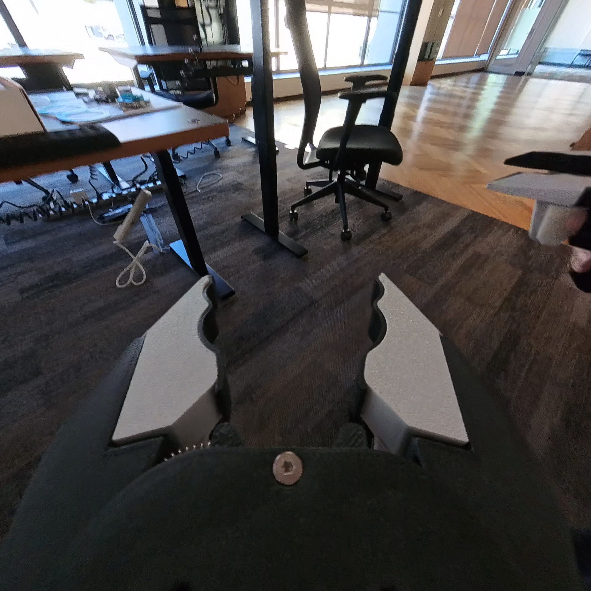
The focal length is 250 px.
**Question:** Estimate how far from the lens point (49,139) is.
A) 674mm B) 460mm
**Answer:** B) 460mm

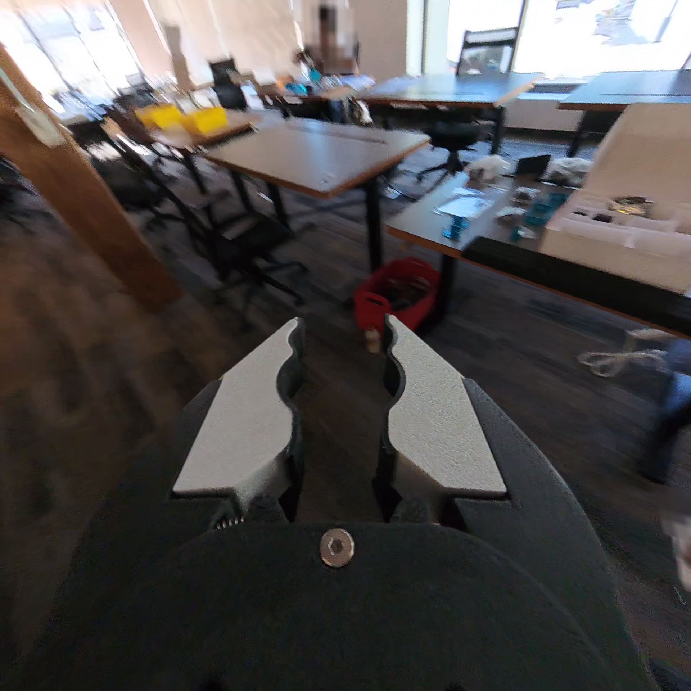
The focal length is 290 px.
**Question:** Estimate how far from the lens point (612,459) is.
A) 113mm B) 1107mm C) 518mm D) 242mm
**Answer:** B) 1107mm

